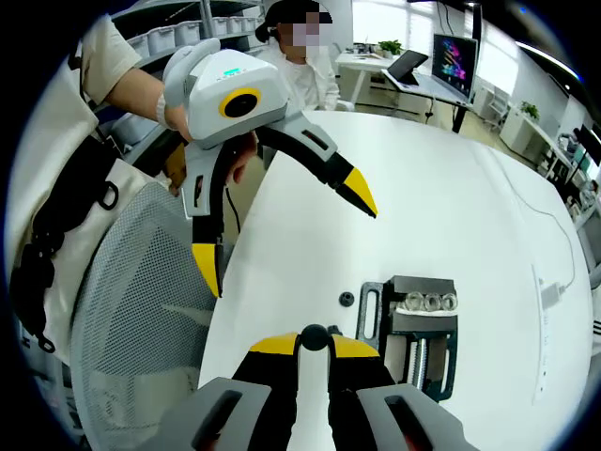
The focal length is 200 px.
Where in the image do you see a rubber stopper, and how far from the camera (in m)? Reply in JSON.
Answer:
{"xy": [314, 334], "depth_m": 0.117}

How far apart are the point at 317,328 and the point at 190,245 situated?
0.688 ft

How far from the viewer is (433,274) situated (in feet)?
0.77

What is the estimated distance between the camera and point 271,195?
0.33 metres

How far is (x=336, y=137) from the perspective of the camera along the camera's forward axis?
41.4 cm

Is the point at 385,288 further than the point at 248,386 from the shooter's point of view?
Yes

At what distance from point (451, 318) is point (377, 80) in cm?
396.3

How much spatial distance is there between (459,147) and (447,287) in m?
0.47

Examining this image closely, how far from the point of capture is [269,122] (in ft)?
0.46

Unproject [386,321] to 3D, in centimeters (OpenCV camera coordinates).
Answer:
(8.3, 8.9, 19.1)

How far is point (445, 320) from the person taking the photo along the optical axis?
16.1 cm

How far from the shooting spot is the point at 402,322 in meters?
0.17

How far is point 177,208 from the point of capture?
21.0 cm

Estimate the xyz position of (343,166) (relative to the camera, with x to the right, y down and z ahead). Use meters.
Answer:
(0.029, -0.063, 0.162)

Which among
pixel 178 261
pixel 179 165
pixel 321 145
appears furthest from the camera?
pixel 179 165

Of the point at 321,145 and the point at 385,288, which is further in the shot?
the point at 385,288

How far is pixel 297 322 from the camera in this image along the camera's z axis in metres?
0.22

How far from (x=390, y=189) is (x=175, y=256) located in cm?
34.9
